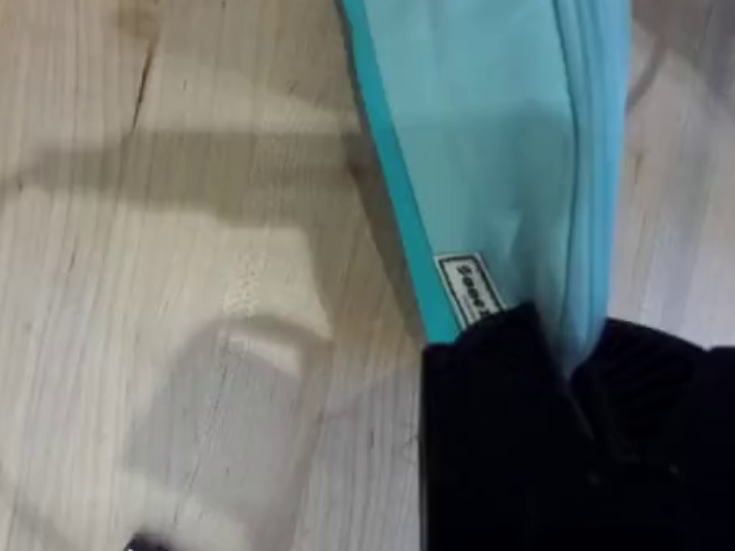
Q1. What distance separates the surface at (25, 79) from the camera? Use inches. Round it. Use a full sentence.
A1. In camera coordinates, the surface at (25, 79) has a depth of 9 in.

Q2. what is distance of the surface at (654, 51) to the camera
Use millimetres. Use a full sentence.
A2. The surface at (654, 51) sits 262 mm from the camera.

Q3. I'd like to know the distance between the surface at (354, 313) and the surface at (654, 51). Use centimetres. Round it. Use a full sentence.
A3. Measured point to point, the surface at (354, 313) and the surface at (654, 51) are 18 cm apart.

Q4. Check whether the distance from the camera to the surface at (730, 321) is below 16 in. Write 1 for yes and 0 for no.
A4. 1

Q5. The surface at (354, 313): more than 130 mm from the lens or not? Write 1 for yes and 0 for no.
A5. 1

